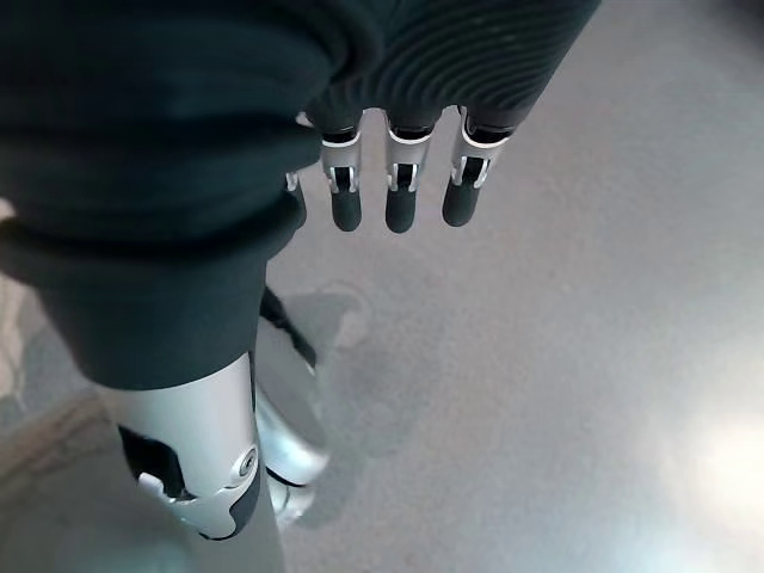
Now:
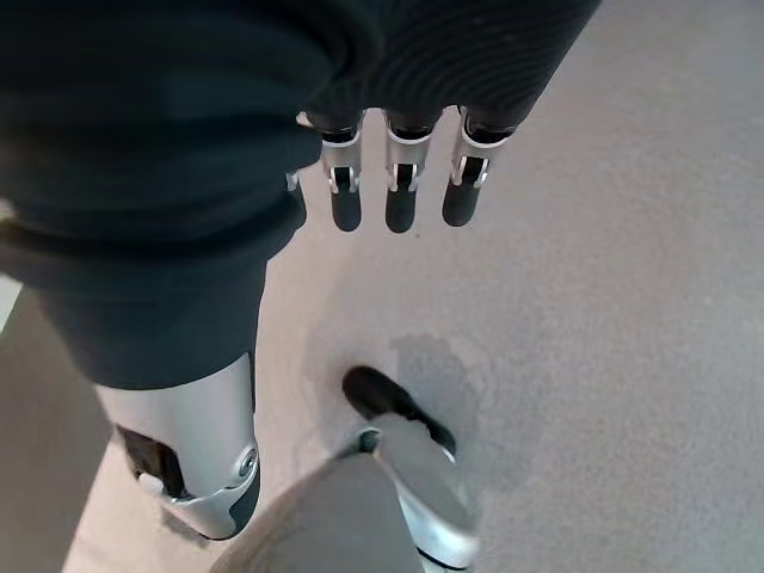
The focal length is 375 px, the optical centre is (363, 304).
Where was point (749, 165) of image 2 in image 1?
[636, 183]
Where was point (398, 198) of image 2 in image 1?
on the gripper
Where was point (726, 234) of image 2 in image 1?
[598, 236]
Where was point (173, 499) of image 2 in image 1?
on the gripper
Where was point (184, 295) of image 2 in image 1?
on the gripper
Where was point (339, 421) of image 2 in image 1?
hidden
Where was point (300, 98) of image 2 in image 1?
on the gripper
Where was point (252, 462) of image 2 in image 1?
on the gripper
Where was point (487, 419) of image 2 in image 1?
[353, 346]
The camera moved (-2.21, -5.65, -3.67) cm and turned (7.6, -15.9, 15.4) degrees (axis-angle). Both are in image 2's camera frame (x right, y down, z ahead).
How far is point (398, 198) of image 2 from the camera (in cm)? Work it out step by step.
Match in image 1: it moves with the camera, so can't triangulate
Depth ≈ 18.8 cm
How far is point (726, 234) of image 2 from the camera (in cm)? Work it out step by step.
Match in image 1: (598, 236)
Lens distortion: small
Corrected for the turn = (598, 236) rotated by (-7.6, 15.9, -15.4) degrees = (737, 188)
Disparity in y = 188 − 234 = -46 px
Pixels from centre = 188 − 304 = -116 px
Depth = (focal length × move down − pixels from centre × move ahead) ÷ disparity = (375 × (-5.65) − (-116) × (-3.67)) ÷ (-46) = (-2118.75 − 425.72) ÷ (-46) = -2544.47 ÷ (-46) = 55.3 cm
